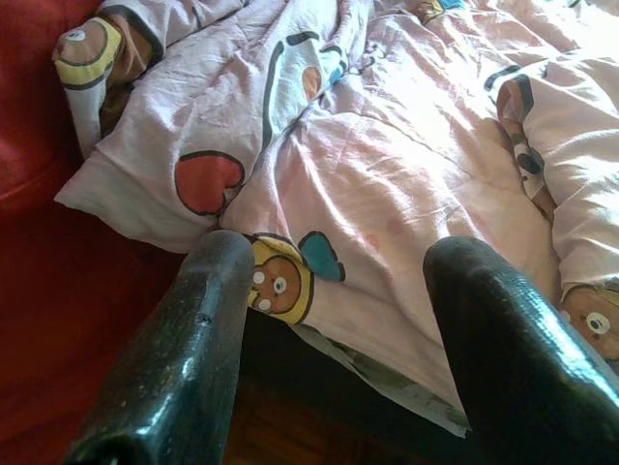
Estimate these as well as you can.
For the surface at x=371, y=269 versus the surface at x=315, y=38, closer to the camera is the surface at x=371, y=269.
Relative to the camera, the surface at x=583, y=20 is deeper than the surface at x=264, y=254 by 39 cm.
In camera coordinates, the surface at x=96, y=53 has a depth of 27 cm.
In camera coordinates, the surface at x=556, y=90 has a depth of 34 cm.
Relative to the camera, the surface at x=352, y=359 sits at a depth of 43 cm.
